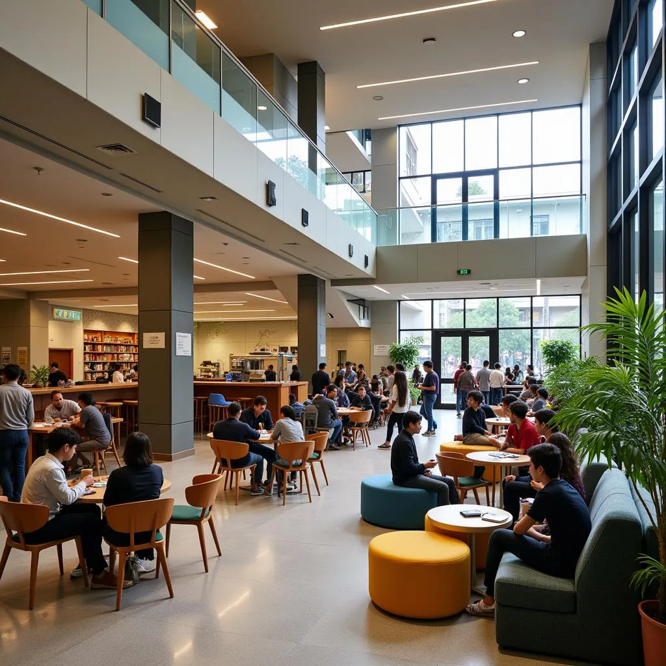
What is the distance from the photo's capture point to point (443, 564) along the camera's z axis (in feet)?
12.5

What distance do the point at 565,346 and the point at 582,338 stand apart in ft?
4.21

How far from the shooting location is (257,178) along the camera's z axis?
804 cm

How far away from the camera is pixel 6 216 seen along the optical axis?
8602mm

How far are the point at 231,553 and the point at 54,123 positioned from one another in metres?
4.20

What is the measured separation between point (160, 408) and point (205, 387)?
449 cm

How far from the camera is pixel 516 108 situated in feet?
50.3

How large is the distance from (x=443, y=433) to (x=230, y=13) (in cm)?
934

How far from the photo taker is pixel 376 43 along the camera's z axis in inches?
436

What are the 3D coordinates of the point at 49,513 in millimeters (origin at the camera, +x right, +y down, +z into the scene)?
(-1964, 1249, 3973)

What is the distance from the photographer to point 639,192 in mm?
7316

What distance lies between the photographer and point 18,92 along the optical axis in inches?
182

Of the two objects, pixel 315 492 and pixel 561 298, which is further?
pixel 561 298

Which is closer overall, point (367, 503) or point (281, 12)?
point (367, 503)

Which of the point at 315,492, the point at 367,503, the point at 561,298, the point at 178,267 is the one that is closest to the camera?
the point at 367,503

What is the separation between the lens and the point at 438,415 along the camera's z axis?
16781 millimetres

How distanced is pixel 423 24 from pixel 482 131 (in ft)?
25.2

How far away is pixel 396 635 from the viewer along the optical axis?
142 inches

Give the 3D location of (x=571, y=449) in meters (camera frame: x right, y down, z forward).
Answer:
(1.81, 0.89, 4.37)

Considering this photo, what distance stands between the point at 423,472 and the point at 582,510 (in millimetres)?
2293

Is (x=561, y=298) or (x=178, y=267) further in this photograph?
(x=561, y=298)

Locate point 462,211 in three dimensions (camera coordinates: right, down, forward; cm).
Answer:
(330, -310, 1460)

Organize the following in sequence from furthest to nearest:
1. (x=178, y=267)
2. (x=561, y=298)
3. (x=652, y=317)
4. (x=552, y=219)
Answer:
(x=561, y=298) > (x=552, y=219) > (x=178, y=267) > (x=652, y=317)
